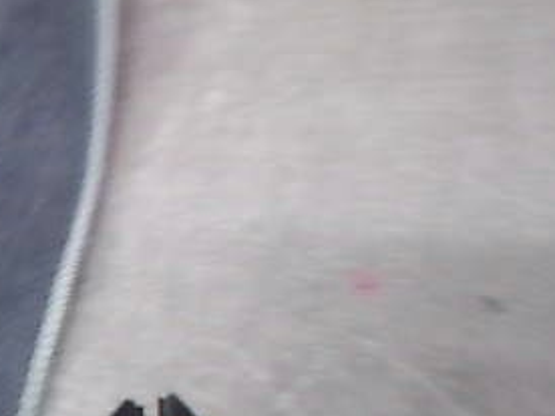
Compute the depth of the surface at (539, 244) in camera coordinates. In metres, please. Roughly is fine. It's about 0.29 metres away.
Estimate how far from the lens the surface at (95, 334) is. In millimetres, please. Roughly 305 millimetres.
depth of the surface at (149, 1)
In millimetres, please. Roughly 379 millimetres from the viewpoint.
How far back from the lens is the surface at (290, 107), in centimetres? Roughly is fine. Maybe 34 centimetres.
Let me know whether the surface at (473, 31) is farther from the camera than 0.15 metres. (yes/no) yes
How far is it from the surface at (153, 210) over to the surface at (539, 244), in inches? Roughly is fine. That's roughly 5 inches.
